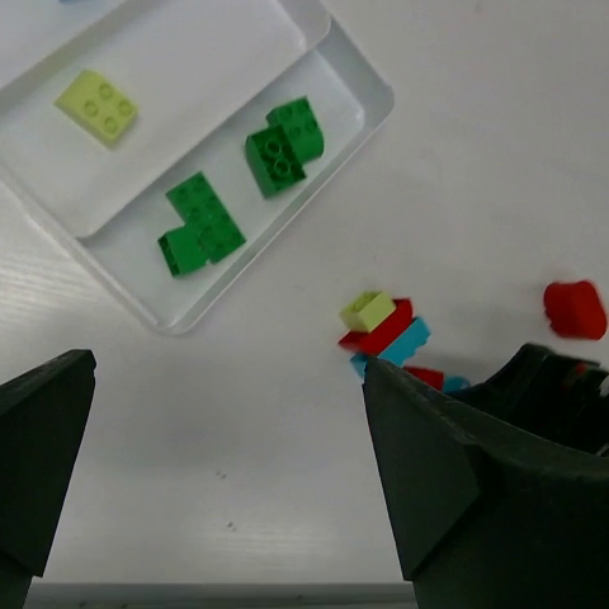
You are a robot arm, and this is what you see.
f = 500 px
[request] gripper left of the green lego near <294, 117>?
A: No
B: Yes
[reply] B
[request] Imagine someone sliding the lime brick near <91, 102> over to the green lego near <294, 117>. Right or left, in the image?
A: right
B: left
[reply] A
